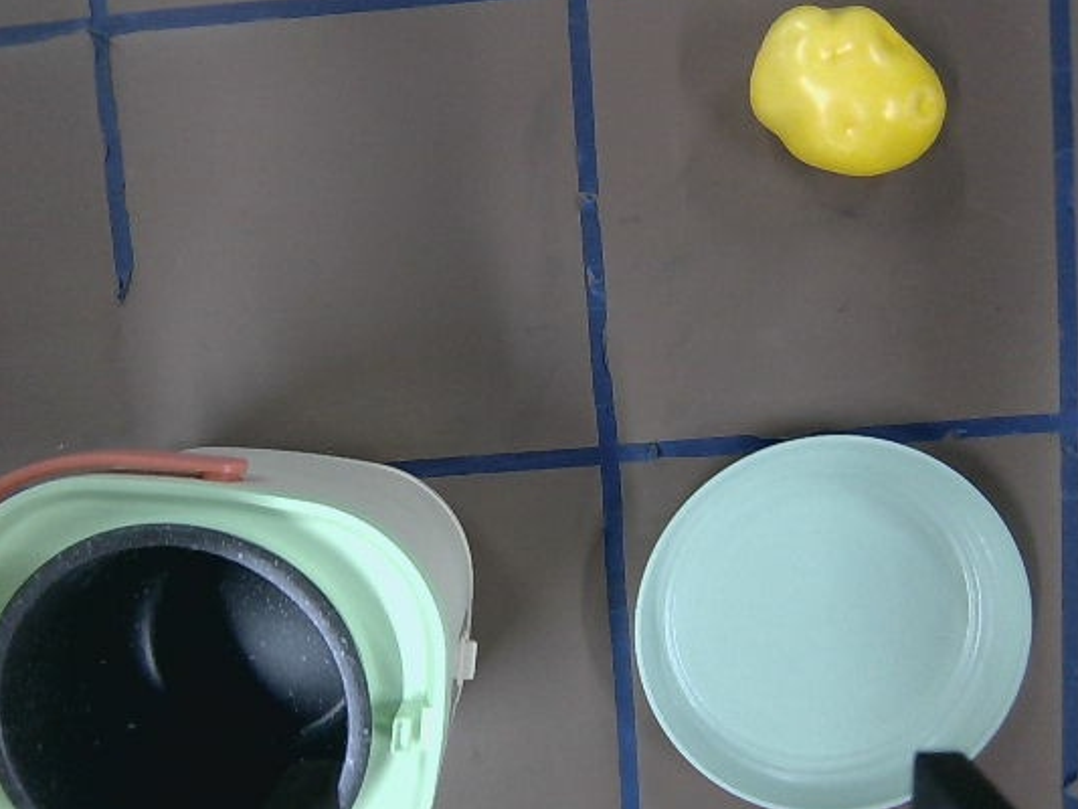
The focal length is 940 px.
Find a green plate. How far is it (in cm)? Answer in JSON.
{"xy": [836, 599], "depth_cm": 49.4}
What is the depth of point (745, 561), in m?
0.490
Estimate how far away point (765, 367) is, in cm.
49.0
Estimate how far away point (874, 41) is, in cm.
42.9
